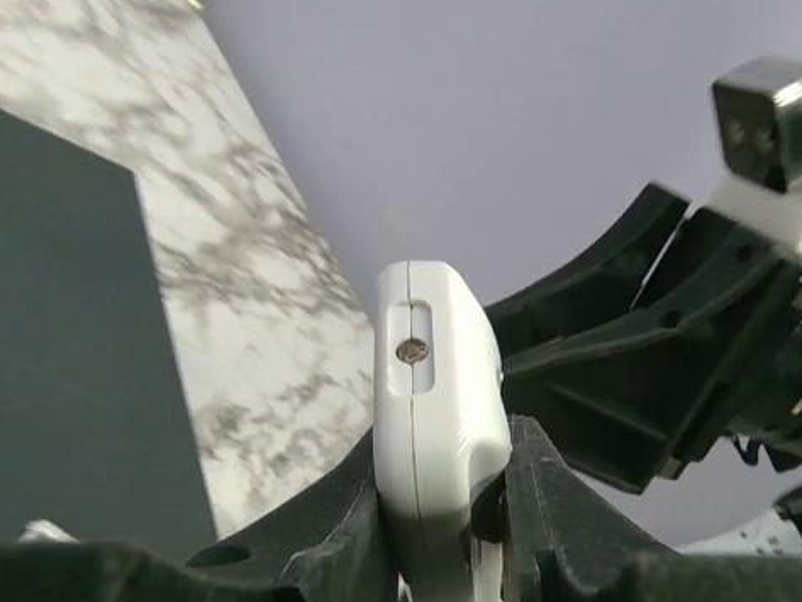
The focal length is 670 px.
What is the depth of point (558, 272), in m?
0.267
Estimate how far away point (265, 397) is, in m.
0.567
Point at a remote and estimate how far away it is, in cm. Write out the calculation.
Position in the image: (434, 424)
Endpoints: (375, 472), (502, 472)
Apparent span = 502 − 375 = 127 px
Physical span ≈ 2.0 cm
Depth = focal length × physical span ÷ apparent span = 670 × 2.0 ÷ 127 = 10.6 cm
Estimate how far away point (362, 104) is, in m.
0.820
